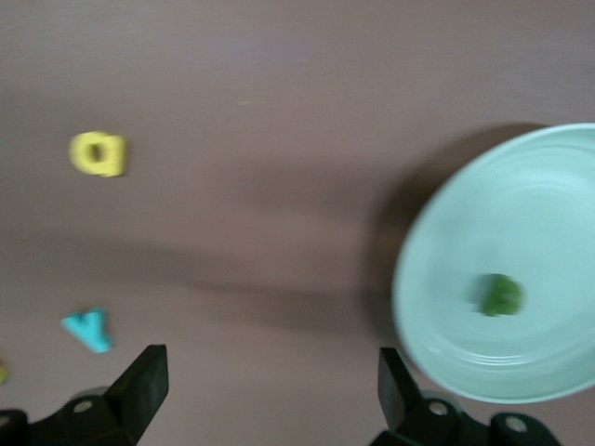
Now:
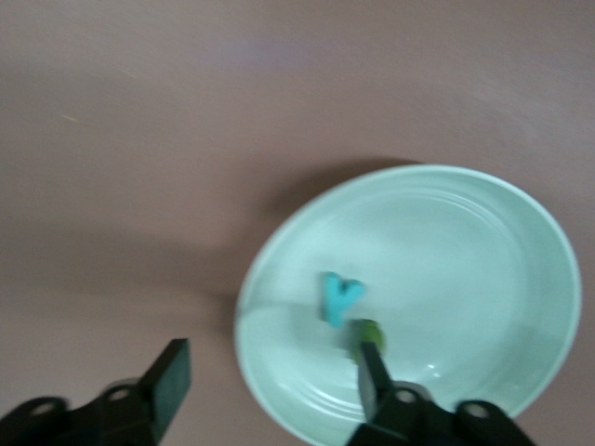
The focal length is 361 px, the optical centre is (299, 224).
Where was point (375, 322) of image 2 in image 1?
[506, 276]
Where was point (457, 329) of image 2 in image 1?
[574, 279]
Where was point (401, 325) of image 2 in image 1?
[523, 279]
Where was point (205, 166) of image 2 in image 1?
[359, 142]
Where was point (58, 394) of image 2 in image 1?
[210, 363]
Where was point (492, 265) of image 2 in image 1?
out of view
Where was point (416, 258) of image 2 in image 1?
[540, 215]
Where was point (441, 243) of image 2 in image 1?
[564, 200]
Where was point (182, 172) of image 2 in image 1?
[338, 148]
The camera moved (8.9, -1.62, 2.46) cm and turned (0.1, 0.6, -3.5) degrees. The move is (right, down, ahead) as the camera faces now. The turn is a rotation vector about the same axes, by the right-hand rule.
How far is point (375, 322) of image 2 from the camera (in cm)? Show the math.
Match in image 1: (506, 276)
Lens distortion: small
Without the rotation = (506, 276) rotated by (-0.1, -0.6, 3.5) degrees = (498, 289)
Parallax in x = 498 - 375 = 123 px
Pixels from centre = 498 - 299 = 199 px
Depth = (focal length * move right - pixels from centre * move ahead) / parallax = (361 * 8.9 - 199 * 2.46) / 123 = (3212.9 - 489.54) / 123 = 2723.36 / 123 = 22.1 cm
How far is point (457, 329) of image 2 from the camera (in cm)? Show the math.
Match in image 1: (574, 279)
Lens distortion: small
Without the rotation = (574, 279) rotated by (-0.1, -0.6, 3.5) degrees = (564, 296)
Parallax in x = 564 - 457 = 107 px
Pixels from centre = 564 - 299 = 265 px
Depth = (focal length * move right - pixels from centre * move ahead) / parallax = (361 * 8.9 - 265 * 2.46) / 107 = (3212.9 - 651.9) / 107 = 2561 / 107 = 23.9 cm
